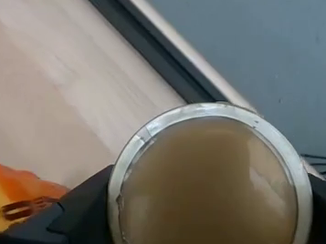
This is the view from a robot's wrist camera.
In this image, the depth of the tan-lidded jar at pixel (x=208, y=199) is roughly 8.1 cm.
